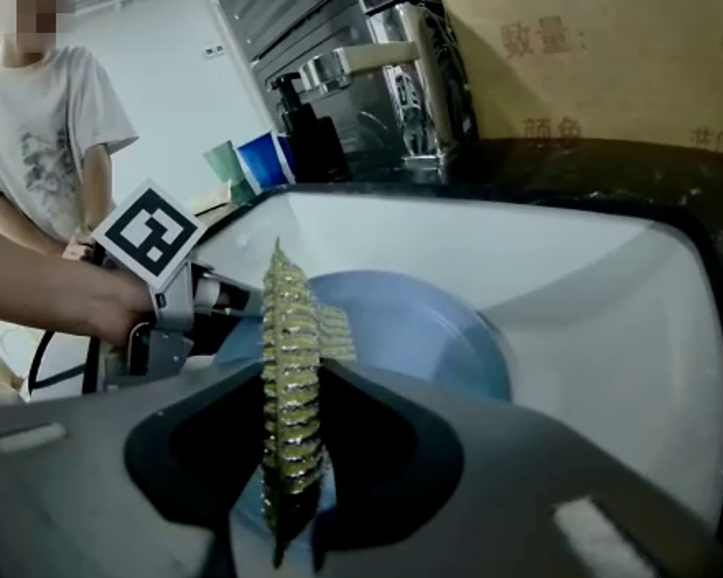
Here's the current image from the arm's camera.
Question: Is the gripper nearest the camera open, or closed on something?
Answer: It is closed on a yellow-green ridged object.

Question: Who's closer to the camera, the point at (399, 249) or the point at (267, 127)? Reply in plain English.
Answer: the point at (399, 249)

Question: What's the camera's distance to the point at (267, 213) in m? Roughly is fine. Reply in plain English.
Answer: Close to 0.34m.

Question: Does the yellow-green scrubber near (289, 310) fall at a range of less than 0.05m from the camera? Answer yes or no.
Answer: No.

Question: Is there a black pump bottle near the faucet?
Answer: Yes, there is

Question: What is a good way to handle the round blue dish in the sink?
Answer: Grip its rim firmly

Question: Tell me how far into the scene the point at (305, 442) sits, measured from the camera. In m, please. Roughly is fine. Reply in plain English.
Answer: 0.09m.

